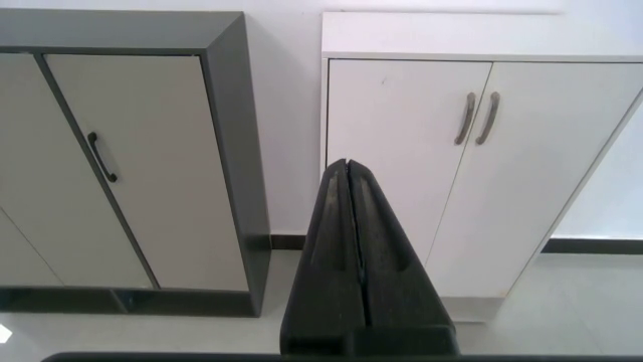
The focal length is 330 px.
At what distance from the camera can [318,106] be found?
828 mm

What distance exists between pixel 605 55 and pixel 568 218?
78.7 centimetres

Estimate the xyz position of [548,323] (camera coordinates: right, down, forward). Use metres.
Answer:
(0.657, 0.395, 0.946)

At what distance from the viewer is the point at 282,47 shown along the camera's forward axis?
0.746m

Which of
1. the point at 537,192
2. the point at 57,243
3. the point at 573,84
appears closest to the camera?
the point at 573,84

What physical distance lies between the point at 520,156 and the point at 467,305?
54.4 cm

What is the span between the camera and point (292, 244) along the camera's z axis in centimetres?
114.3

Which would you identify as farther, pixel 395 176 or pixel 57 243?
pixel 57 243

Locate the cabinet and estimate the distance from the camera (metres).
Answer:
(472, 160), 0.592 metres

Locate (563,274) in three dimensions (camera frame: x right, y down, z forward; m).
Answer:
(0.777, 0.283, 1.051)

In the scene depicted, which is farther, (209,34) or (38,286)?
(38,286)

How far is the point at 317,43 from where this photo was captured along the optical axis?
0.734m

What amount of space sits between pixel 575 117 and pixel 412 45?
0.287 m

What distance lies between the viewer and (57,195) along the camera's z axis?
0.684 meters

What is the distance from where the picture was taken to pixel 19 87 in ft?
1.770

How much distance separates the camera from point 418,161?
23.59 inches

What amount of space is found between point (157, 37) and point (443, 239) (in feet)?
2.199

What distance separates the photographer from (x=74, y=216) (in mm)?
721
